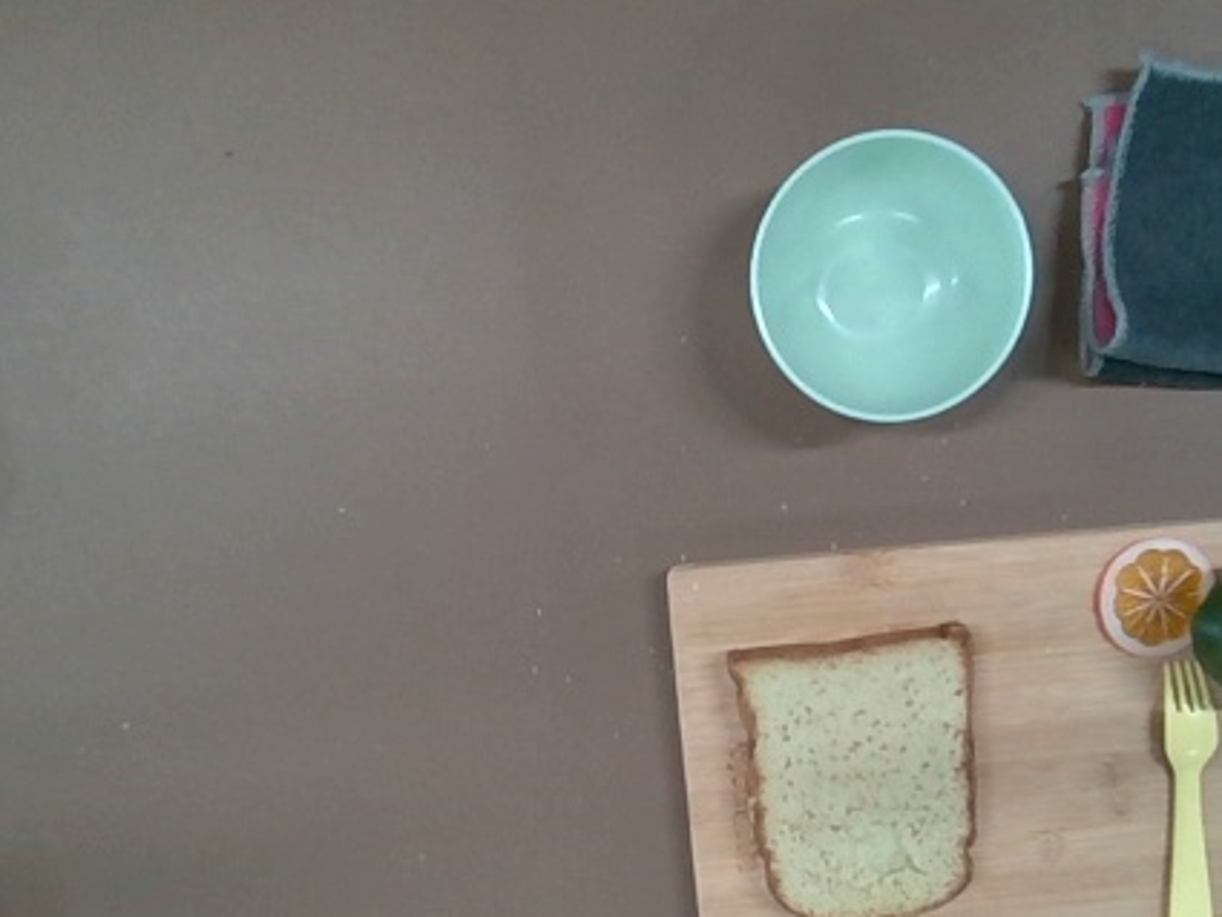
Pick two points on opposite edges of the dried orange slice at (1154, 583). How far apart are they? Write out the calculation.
Physical size ≈ 5.6 cm
Edges: (1129, 650), (1171, 540)
Size in the image = √((1171 − 1129)² + (650 − 540)²) = 118 px
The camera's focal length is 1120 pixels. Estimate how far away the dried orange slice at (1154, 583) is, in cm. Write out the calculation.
Depth = focal length × physical size / size in the image = 1120 × 5.6 / 118 = 53.2 cm
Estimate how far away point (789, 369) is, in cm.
48.3
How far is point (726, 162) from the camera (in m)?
0.511
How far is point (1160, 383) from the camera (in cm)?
52.7
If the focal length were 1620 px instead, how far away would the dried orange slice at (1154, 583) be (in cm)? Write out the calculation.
Depth = focal length × physical size / size in the image = 1620 × 5.6 / 118 = 76.9 cm
